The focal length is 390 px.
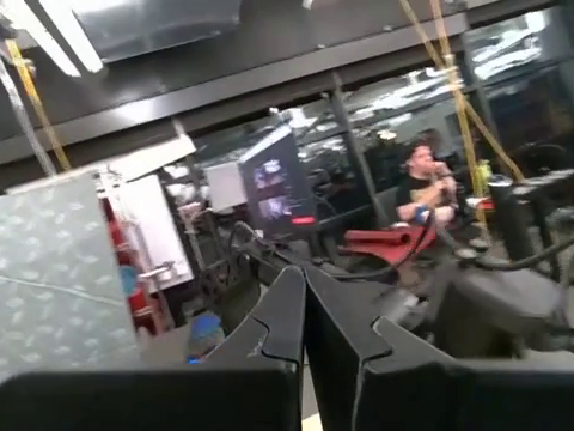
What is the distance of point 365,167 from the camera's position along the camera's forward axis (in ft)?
12.524

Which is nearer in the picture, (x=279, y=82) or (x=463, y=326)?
(x=463, y=326)

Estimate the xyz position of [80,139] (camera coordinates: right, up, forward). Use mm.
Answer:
(-1755, 646, 3208)

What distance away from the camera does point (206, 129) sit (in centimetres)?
357.6

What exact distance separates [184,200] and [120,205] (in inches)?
45.06

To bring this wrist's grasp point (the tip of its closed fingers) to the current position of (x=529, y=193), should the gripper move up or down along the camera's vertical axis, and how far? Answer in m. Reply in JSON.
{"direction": "up", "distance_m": 0.161}

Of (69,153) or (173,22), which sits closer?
(173,22)

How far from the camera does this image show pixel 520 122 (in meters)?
4.175

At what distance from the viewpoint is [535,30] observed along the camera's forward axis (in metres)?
4.265

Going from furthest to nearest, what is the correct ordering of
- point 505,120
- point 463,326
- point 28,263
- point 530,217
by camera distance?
1. point 505,120
2. point 530,217
3. point 28,263
4. point 463,326

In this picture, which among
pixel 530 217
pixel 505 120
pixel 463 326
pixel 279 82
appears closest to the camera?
pixel 463 326

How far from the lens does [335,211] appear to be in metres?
3.773

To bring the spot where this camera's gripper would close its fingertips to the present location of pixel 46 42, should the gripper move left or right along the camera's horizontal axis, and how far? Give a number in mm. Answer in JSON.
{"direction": "left", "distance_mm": 1161}

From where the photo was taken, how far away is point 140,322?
7.084ft

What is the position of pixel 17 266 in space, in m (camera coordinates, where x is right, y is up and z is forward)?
(-1.400, -0.264, 1.939)

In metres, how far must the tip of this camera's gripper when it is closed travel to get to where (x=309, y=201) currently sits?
0.976

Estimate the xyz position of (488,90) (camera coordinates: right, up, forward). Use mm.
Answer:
(2101, 1307, 4112)

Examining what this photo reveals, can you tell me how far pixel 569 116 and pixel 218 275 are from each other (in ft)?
16.669

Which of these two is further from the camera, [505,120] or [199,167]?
[505,120]

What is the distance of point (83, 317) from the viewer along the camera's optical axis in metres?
2.015

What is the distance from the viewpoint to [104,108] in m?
3.266

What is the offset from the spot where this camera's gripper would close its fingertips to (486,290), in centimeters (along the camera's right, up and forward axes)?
(13.3, -3.4, 16.7)

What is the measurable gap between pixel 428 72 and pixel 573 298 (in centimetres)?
245.1

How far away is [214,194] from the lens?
10.785 ft

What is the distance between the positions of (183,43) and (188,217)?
1.482 meters

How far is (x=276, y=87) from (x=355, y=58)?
85.5cm

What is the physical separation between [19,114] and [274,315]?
383.0 cm
